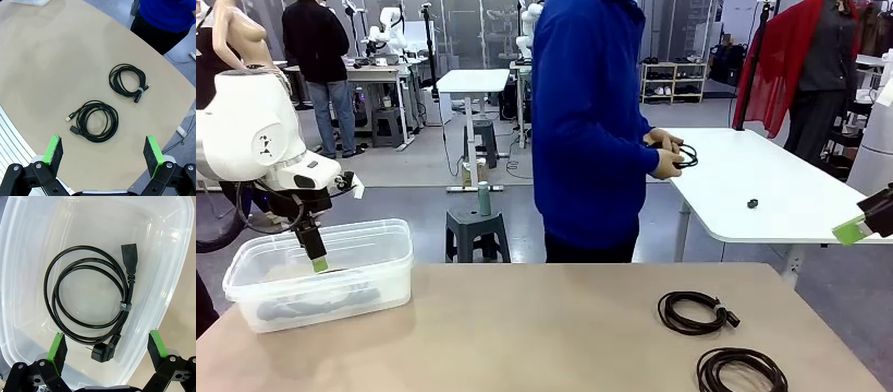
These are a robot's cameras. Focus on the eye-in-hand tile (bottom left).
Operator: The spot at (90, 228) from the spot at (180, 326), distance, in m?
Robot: Roughly 0.255 m.
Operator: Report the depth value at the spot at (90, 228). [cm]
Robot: Depth: 23.1 cm.
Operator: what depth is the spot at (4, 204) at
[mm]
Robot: Roughly 1093 mm from the viewpoint.
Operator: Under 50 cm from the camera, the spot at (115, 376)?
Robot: Yes
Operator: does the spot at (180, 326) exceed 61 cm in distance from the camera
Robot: No
